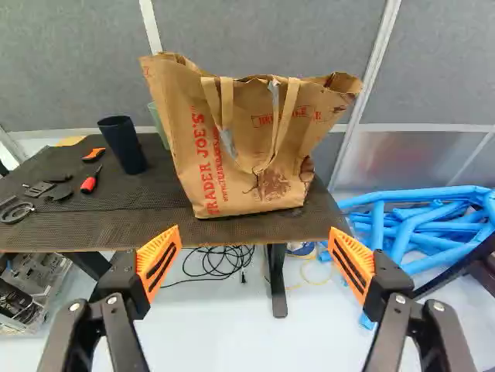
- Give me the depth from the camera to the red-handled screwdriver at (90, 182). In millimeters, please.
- 544 millimeters
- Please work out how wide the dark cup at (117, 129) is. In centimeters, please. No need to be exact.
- 8 centimeters
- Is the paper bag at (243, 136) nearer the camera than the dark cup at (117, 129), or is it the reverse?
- the paper bag
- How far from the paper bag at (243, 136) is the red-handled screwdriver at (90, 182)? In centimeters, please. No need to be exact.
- 50 centimeters
